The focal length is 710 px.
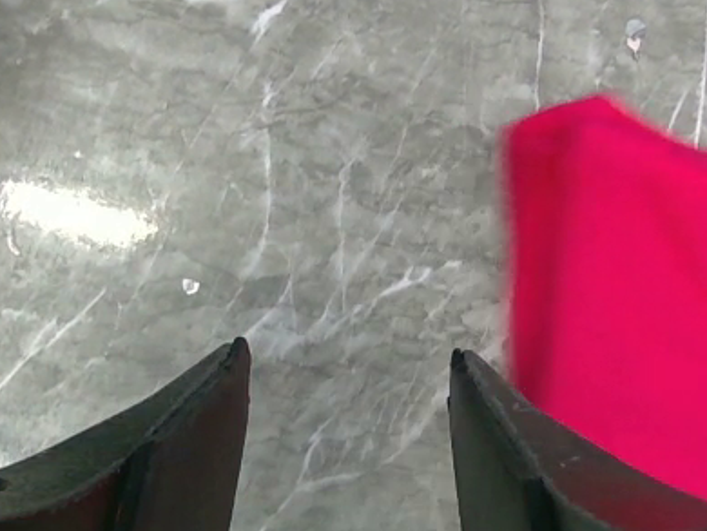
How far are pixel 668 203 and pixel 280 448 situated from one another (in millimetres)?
212

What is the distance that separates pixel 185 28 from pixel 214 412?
0.22 m

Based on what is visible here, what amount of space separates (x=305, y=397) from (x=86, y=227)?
11.6cm

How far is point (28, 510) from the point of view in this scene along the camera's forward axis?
64 mm

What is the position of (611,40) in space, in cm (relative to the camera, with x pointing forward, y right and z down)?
(35.6, 13.1, -11.4)

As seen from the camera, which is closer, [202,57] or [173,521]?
[173,521]

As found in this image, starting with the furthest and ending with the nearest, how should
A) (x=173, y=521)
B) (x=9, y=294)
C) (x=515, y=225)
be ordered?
1. (x=515, y=225)
2. (x=9, y=294)
3. (x=173, y=521)

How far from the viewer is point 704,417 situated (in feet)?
1.15

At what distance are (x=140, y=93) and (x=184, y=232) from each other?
60mm

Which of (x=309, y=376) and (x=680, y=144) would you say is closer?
(x=309, y=376)

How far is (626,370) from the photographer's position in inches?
13.31

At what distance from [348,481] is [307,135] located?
0.511ft

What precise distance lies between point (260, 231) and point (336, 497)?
0.12 meters

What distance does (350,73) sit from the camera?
0.32 meters

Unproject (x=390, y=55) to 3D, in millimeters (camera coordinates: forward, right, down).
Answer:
(323, 17, -95)

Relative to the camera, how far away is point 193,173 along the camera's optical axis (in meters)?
0.30

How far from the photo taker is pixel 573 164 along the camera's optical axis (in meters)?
0.32

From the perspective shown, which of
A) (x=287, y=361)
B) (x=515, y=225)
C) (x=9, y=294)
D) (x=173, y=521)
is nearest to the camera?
(x=173, y=521)

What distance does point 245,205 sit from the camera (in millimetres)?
306

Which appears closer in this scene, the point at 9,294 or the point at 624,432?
the point at 9,294

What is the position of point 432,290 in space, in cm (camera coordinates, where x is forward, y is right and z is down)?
(33.0, 3.7, 1.2)

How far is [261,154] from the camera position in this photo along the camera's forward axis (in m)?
0.31

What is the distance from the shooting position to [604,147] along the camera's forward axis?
0.32m
